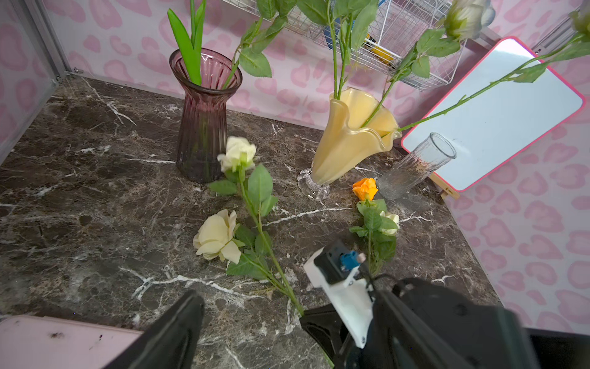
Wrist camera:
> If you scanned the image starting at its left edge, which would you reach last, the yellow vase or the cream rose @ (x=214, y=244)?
The yellow vase.
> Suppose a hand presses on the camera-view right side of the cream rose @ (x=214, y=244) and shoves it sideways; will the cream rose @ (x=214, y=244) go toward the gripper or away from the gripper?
Away from the gripper.
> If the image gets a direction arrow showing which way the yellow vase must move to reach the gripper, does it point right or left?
Left.
